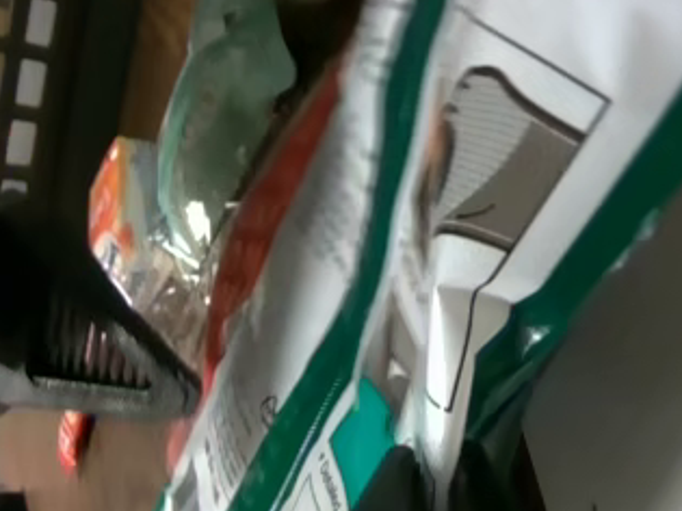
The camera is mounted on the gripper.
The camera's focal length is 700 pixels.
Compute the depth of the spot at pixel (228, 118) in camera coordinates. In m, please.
approximately 0.257 m

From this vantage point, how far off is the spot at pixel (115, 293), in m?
approximately 0.214 m

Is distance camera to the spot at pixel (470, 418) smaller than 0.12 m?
yep

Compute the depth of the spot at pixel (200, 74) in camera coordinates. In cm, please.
approximately 26.0 cm

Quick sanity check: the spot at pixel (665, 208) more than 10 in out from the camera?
nope

